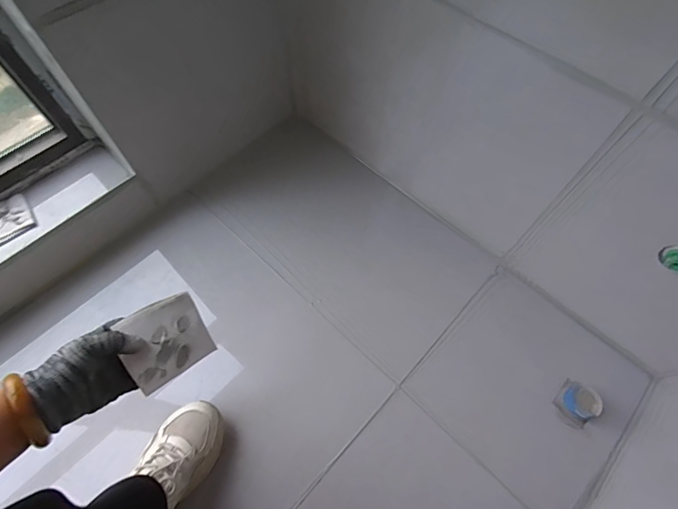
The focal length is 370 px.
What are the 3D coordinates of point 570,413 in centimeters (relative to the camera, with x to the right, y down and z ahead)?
(37.5, 25.8, 60.9)

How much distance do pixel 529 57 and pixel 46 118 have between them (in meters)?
0.855

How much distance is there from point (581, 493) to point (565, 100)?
0.637 m

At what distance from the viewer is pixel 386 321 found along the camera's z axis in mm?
730

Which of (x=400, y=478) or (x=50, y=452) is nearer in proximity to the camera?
(x=400, y=478)

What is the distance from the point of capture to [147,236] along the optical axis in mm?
823

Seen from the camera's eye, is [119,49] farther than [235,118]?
No

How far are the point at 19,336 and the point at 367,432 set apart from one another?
706 mm

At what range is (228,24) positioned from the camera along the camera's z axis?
705 millimetres

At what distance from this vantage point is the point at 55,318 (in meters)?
0.784

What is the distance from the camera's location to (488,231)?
0.754 metres

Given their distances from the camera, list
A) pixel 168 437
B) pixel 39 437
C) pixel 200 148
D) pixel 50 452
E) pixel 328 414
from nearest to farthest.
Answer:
pixel 39 437
pixel 168 437
pixel 328 414
pixel 200 148
pixel 50 452

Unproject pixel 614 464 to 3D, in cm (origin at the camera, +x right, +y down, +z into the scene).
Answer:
(43.0, 32.8, 58.5)

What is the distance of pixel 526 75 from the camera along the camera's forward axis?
2.173 ft

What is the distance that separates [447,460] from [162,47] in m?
0.855

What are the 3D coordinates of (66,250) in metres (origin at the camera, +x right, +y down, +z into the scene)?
(-0.509, -0.008, 0.699)

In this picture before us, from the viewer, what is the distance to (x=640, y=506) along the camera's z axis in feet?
1.643

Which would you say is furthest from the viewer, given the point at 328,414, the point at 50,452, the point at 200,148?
the point at 50,452

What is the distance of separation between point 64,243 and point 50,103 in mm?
243

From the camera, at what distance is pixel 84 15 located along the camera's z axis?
530mm

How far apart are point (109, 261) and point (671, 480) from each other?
1.004 metres

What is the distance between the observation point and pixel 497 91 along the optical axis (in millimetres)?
696
